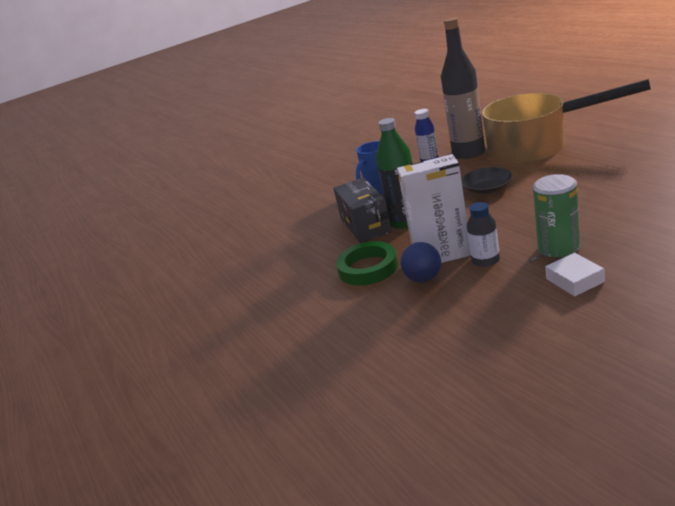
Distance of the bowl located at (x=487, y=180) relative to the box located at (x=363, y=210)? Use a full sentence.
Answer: The segment joining the box located at (x=363, y=210) and the bowl located at (x=487, y=180) has a length of 0.30 m.
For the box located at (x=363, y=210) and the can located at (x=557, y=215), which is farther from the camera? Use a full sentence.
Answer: Between the box located at (x=363, y=210) and the can located at (x=557, y=215), the more distant from the lens is the box.
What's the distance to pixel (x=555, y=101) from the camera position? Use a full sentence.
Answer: Along the camera's viewing axis, pixel (x=555, y=101) is 1.43 m out.
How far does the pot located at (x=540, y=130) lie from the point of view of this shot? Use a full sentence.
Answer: The camera sees the pot located at (x=540, y=130) at a depth of 1.35 m.
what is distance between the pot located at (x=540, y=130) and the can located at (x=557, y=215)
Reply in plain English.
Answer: Straight-line distance, the pot located at (x=540, y=130) to the can located at (x=557, y=215): 0.40 m.
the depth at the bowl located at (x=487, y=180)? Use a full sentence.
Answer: The depth at the bowl located at (x=487, y=180) is 1.35 m.
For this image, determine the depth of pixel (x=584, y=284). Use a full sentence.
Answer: The distance between the lens and pixel (x=584, y=284) is 0.96 m.
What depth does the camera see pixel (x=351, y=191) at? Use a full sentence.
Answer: From the look of it, pixel (x=351, y=191) is 1.28 m from the camera.
